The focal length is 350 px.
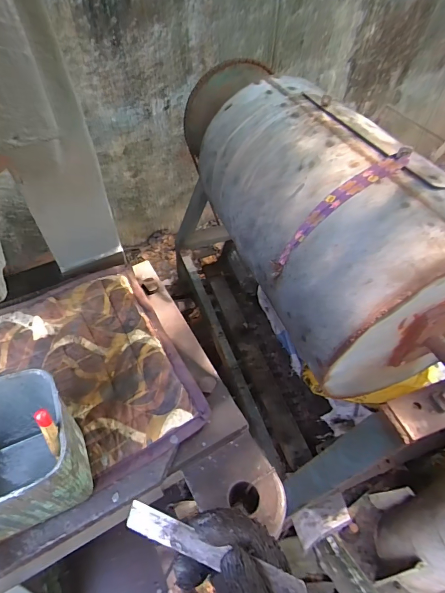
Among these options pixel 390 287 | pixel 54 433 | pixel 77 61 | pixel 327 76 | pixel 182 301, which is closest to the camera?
pixel 54 433

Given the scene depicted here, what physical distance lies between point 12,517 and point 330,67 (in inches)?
86.40

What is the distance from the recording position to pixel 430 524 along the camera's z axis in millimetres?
704

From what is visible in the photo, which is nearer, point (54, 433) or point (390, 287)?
point (54, 433)

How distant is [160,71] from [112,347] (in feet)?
4.427

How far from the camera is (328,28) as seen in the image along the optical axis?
1.671 m

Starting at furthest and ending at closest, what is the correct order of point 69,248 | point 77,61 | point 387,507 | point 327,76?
1. point 327,76
2. point 77,61
3. point 387,507
4. point 69,248

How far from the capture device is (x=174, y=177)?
69.96 inches

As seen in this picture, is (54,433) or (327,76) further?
(327,76)

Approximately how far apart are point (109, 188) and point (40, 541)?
150.3cm

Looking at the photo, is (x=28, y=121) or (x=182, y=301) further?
(x=182, y=301)

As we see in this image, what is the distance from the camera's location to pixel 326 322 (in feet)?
2.176

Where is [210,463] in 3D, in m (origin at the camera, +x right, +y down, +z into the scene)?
(-0.018, 0.255, 0.538)

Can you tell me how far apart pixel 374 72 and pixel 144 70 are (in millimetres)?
1313

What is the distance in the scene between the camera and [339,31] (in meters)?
1.718

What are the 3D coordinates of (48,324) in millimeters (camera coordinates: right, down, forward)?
(-288, 47, 578)

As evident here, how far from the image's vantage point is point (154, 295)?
668 millimetres

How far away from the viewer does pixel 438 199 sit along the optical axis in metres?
0.615

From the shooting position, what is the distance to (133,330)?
57.9cm

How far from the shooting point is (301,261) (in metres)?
0.701

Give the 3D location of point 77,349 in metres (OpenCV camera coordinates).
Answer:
(-0.231, 0.085, 0.556)

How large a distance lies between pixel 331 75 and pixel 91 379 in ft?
6.603

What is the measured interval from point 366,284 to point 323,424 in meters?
0.896
